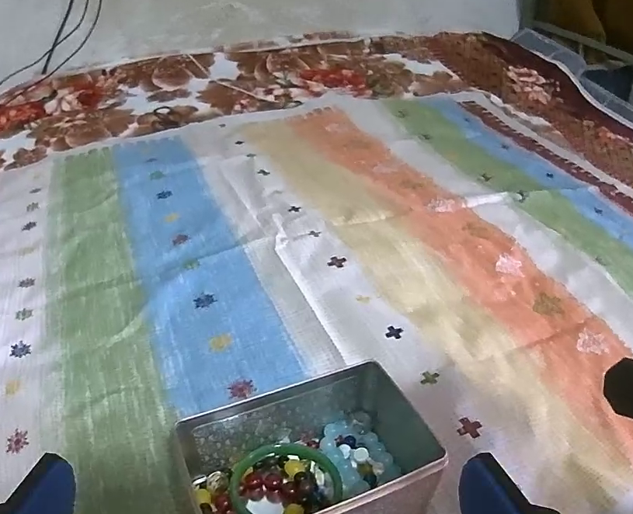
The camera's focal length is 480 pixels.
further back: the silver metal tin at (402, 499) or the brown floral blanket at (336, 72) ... the brown floral blanket
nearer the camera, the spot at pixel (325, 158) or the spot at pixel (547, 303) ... the spot at pixel (547, 303)
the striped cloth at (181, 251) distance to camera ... 51.6 cm
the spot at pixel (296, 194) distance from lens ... 61.6 cm
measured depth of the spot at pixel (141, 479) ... 28.6 cm
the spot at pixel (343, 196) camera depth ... 61.3 cm
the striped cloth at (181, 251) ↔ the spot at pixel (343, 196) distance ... 22.0 cm
